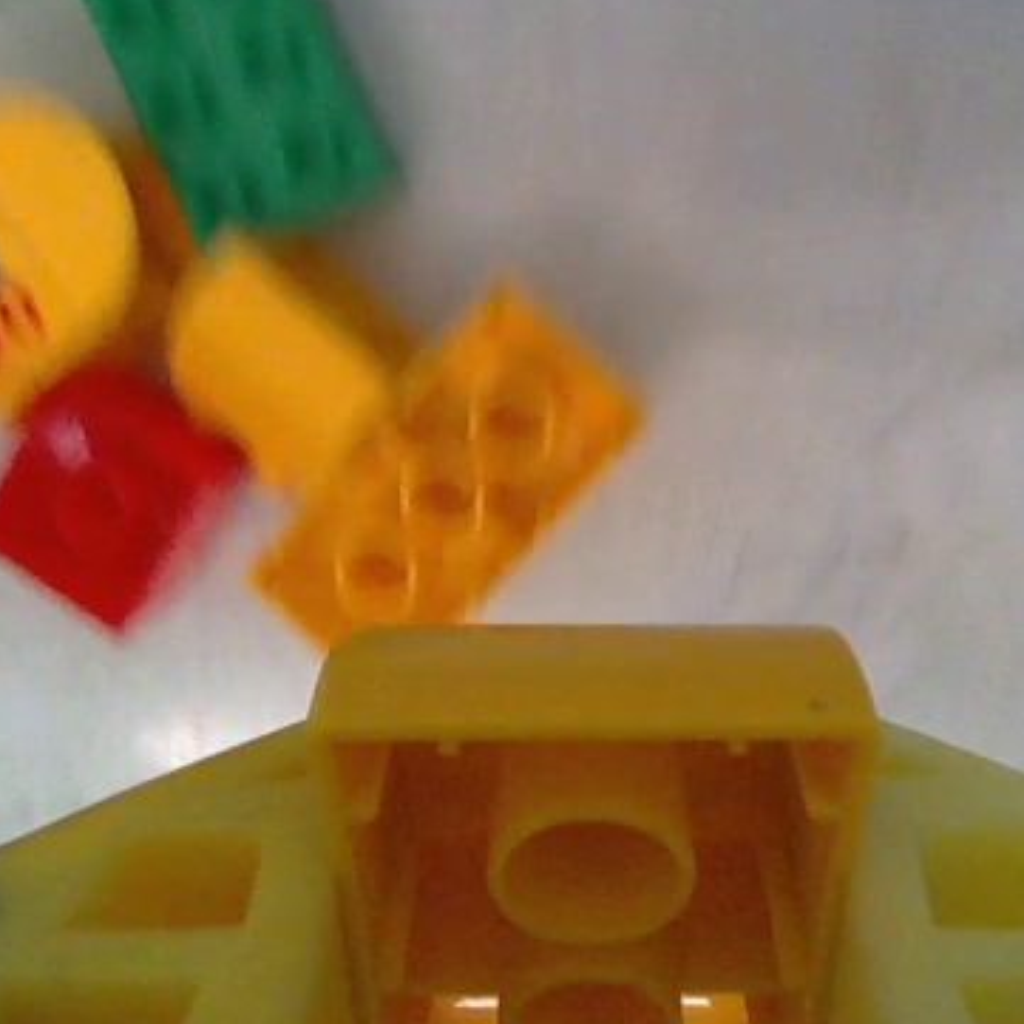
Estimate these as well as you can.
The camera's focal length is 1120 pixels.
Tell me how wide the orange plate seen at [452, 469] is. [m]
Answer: Approximately 0.029 meters.
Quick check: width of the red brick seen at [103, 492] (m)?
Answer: Approximately 0.030 meters.
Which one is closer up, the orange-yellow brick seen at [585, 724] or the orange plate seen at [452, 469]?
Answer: The orange-yellow brick.
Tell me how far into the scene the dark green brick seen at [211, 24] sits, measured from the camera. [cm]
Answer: Approximately 17.1 centimeters.
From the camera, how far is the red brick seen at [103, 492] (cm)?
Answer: Approximately 17.7 centimeters.
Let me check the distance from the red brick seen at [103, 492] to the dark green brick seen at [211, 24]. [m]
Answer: Approximately 0.076 meters.
